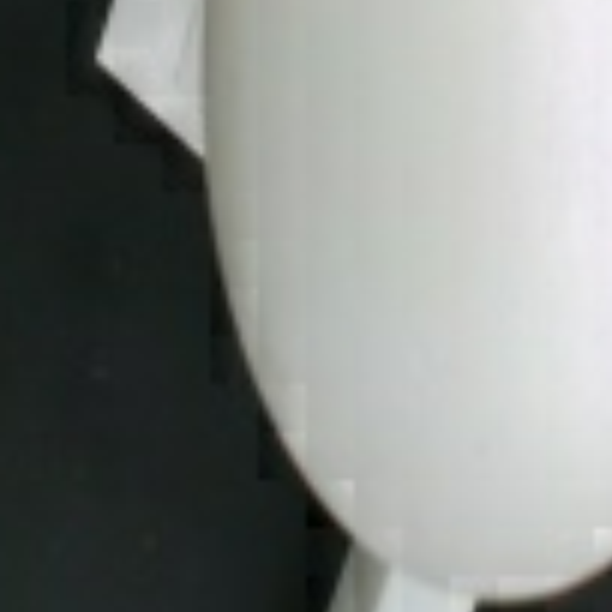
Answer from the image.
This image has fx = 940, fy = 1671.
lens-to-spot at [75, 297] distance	22.8 cm.
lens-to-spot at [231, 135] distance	9.4 cm.
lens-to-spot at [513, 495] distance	9.1 cm.
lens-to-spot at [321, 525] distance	24.1 cm.
